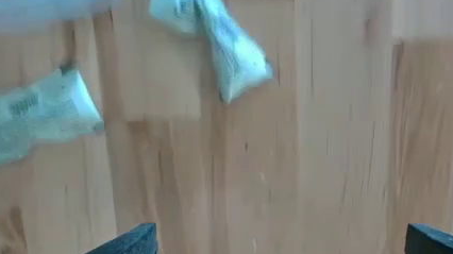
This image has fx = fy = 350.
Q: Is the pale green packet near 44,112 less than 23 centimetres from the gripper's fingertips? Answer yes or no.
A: Yes
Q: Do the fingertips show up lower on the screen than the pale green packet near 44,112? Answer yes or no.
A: Yes
